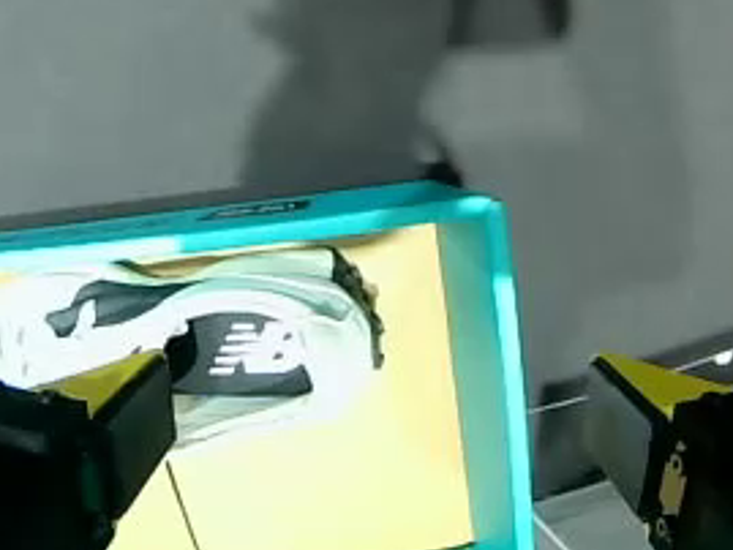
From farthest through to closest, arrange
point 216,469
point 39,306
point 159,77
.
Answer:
1. point 216,469
2. point 159,77
3. point 39,306

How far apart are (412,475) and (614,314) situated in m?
0.186

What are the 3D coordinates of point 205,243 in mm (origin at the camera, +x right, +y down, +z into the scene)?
(-65, -11, 228)

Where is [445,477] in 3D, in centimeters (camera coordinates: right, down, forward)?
(5.5, 15.2, 40.6)

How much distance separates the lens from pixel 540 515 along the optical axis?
0.421 metres

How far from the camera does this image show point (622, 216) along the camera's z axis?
14.90 inches

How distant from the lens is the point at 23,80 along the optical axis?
339mm

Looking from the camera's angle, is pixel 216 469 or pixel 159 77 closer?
pixel 159 77

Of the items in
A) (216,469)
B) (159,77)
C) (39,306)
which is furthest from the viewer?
(216,469)

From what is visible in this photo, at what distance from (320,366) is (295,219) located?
0.091 m

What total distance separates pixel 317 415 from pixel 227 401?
0.055m

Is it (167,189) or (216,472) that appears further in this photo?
(216,472)

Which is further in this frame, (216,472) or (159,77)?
(216,472)

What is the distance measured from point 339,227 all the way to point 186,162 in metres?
0.173

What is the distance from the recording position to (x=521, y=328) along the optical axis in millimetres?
390

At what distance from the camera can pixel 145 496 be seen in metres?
0.400

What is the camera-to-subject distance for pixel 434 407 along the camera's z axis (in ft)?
1.293

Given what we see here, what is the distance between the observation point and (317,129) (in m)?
0.356

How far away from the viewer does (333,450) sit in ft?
1.302

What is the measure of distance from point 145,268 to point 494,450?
0.243 m

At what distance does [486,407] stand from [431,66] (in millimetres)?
213

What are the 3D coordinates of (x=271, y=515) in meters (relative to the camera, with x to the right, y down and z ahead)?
(-0.072, 0.184, 0.405)

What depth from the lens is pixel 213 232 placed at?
227mm
